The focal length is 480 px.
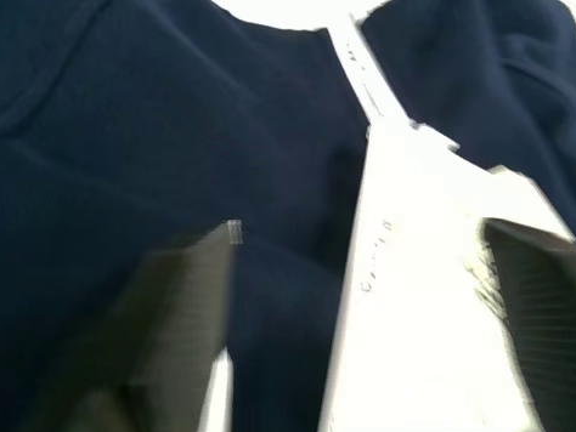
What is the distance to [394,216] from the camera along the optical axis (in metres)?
0.132

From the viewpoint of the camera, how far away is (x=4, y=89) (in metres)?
0.125

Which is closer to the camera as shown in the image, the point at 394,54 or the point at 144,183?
the point at 144,183

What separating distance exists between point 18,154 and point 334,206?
0.085 meters

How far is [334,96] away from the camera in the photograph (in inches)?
6.82

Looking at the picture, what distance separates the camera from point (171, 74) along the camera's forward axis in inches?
5.47

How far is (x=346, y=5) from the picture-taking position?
200mm

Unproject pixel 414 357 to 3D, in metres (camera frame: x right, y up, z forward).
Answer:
(0.033, -0.036, 0.122)

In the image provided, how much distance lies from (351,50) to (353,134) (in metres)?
0.044

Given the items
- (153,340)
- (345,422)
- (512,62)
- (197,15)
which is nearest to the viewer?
(153,340)

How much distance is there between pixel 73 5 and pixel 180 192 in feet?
0.200

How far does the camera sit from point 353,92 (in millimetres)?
177

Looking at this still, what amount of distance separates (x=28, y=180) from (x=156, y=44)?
0.173 ft

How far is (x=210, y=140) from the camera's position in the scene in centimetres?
13.9

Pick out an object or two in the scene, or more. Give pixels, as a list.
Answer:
- white tag (424,305)

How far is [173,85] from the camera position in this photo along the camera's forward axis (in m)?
0.138

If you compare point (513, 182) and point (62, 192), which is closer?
point (62, 192)

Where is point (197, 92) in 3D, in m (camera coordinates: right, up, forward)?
(-0.026, 0.036, 0.141)
